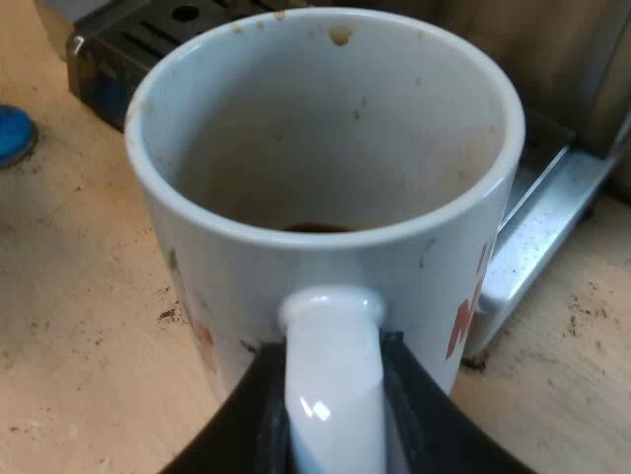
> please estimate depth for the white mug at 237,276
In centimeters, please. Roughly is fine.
Approx. 11 cm.
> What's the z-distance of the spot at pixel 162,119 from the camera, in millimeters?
Approx. 136 mm.
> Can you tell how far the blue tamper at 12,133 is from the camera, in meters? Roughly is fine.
Approx. 0.40 m.
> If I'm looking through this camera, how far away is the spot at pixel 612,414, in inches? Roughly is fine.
Approx. 12 in.
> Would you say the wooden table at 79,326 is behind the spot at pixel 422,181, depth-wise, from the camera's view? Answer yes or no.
Yes.
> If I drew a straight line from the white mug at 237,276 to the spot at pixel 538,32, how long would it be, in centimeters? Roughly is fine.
Approx. 26 cm.
